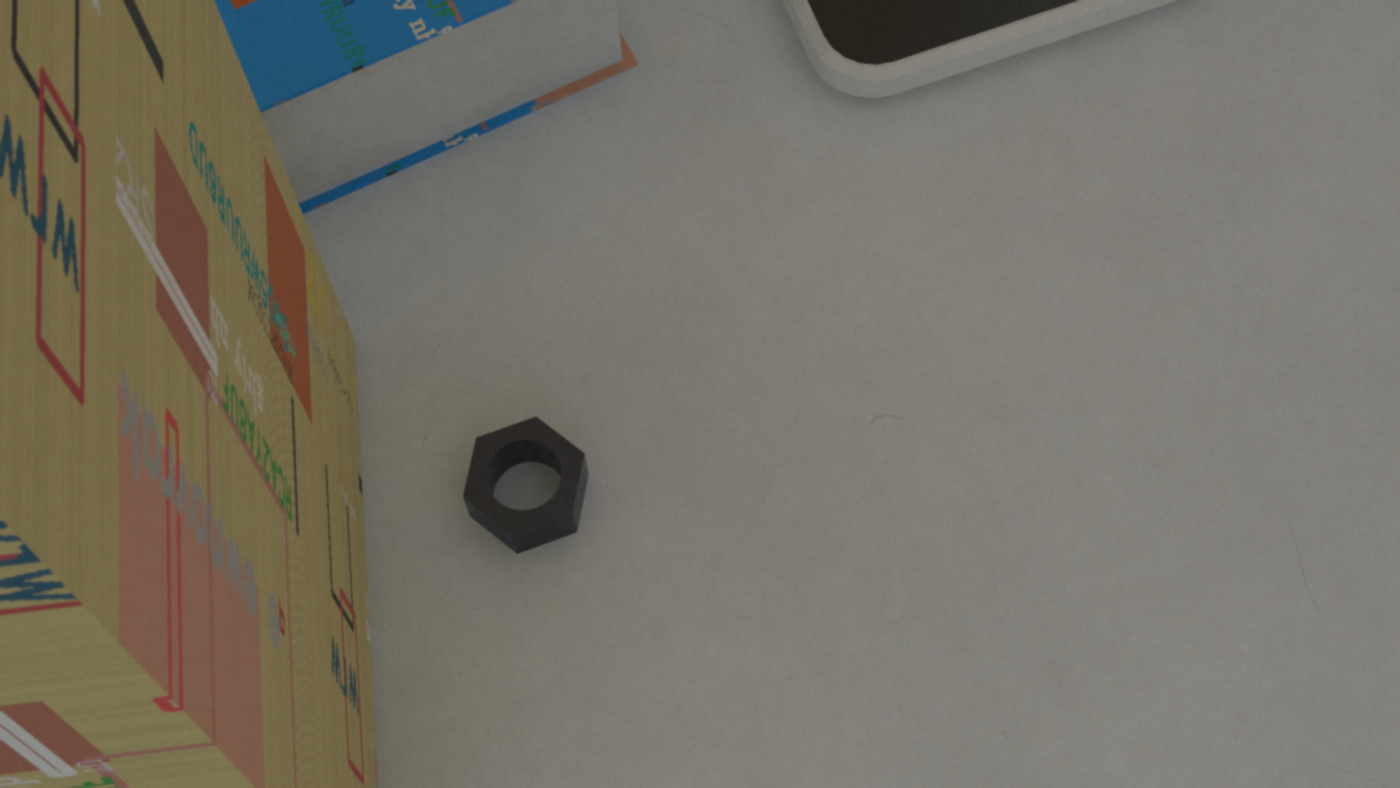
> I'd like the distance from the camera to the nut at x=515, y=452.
Close to 306 mm.
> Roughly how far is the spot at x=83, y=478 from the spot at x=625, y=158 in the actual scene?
It comes to 179 mm.
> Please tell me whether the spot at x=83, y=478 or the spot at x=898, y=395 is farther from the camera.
It's the spot at x=898, y=395.
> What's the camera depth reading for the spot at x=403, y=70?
I'd estimate 312 mm.
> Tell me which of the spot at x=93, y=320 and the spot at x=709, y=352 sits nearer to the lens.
Should be the spot at x=93, y=320.
